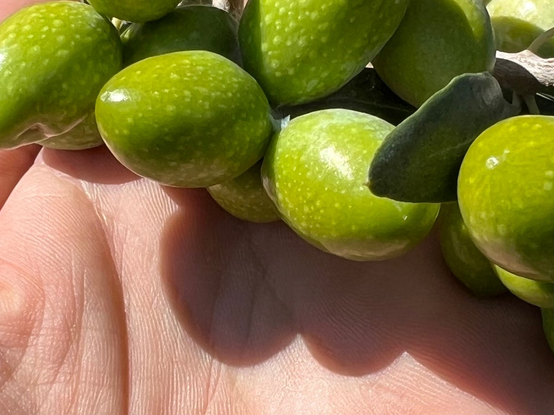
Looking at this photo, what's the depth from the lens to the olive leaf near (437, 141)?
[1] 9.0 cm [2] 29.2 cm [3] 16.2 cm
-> [3] 16.2 cm
